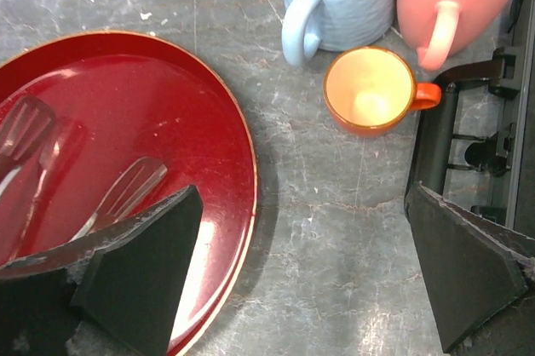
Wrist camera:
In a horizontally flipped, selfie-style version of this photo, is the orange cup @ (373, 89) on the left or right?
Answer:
Left
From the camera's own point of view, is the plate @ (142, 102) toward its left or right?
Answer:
Left
